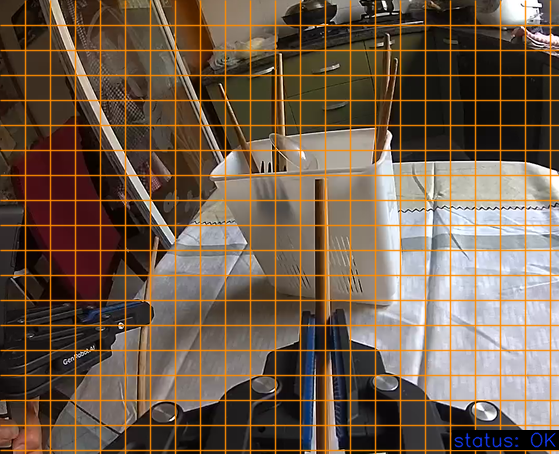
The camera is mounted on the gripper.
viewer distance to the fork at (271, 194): 24 cm
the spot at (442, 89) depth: 151 cm
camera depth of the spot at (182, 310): 38 cm
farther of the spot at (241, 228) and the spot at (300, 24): the spot at (300, 24)
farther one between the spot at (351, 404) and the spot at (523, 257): the spot at (523, 257)
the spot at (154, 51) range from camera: 115 cm
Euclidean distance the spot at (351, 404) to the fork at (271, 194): 19 cm
